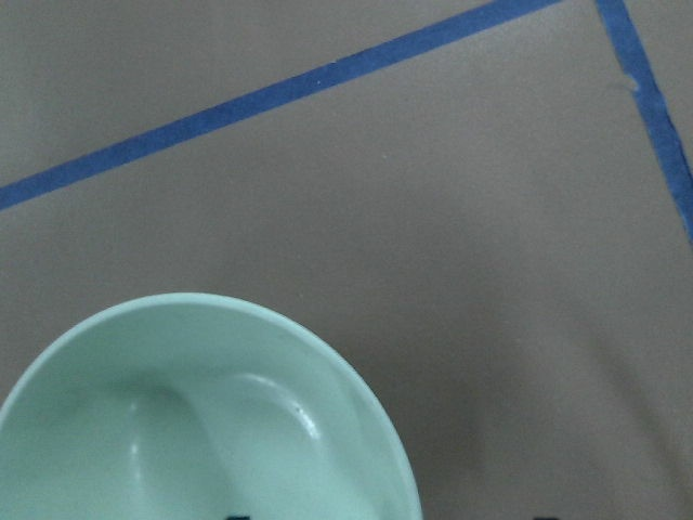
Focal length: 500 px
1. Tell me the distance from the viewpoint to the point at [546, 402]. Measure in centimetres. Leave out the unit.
18.2
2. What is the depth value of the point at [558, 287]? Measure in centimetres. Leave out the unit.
18.4
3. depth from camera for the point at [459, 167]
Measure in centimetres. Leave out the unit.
19.2
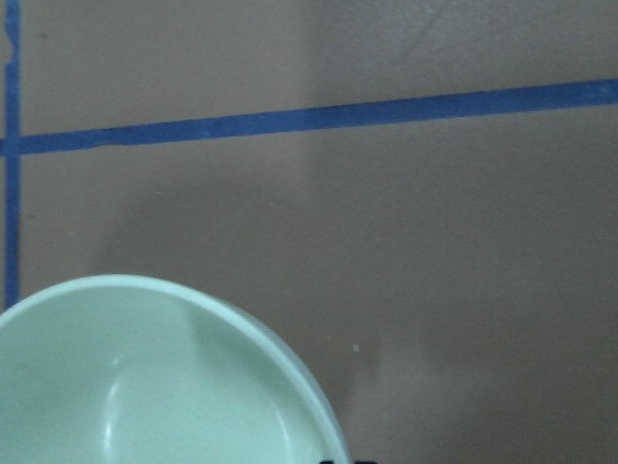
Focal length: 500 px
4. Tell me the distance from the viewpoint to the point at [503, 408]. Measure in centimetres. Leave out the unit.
24.3
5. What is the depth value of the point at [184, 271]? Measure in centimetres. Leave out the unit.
29.6
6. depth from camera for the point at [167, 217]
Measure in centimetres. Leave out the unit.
29.8
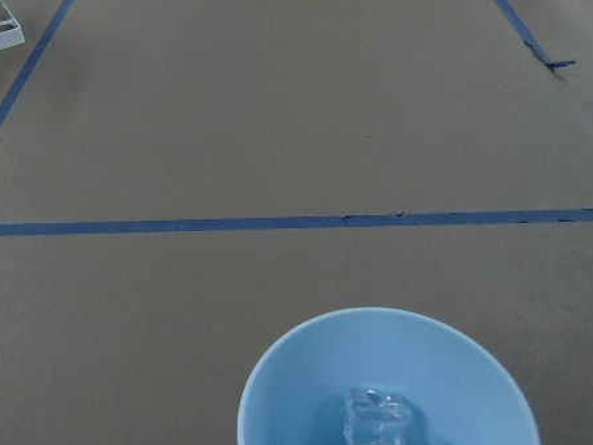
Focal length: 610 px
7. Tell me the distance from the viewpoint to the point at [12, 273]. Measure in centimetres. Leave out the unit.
31.5
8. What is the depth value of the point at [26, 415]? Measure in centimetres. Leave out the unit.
25.4
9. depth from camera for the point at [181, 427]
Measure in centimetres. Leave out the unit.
25.0
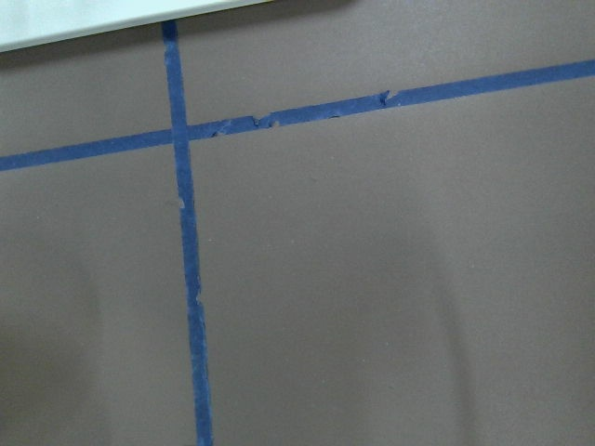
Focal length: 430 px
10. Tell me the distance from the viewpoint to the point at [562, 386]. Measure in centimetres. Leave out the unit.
23.2
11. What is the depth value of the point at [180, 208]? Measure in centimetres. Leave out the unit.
26.9
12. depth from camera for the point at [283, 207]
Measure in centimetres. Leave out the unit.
26.2
